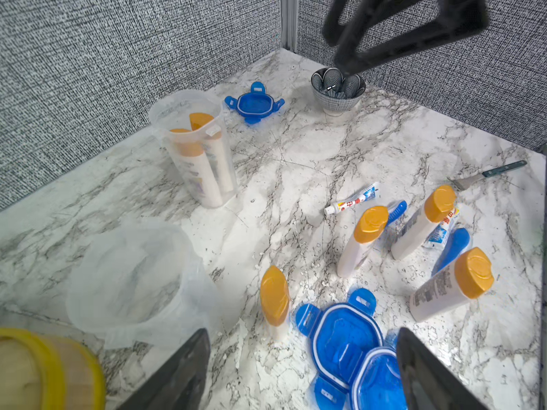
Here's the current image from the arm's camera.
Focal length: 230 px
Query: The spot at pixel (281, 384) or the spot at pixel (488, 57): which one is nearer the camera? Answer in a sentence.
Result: When the spot at pixel (281, 384) and the spot at pixel (488, 57) are compared by distance to the camera, the closer is the spot at pixel (281, 384).
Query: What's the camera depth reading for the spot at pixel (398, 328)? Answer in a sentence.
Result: The distance from the camera to the spot at pixel (398, 328) comes out to 10.3 in.
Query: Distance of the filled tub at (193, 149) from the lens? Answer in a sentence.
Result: Relative to the camera, the filled tub at (193, 149) sits at a depth of 10.8 in.
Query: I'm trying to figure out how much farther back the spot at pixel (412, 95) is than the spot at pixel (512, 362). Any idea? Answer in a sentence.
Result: The distance from the camera to the spot at pixel (412, 95) exceeds that to the spot at pixel (512, 362) by 13.8 in.
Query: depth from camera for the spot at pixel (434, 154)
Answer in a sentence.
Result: Relative to the camera, the spot at pixel (434, 154) sits at a depth of 16.6 in.
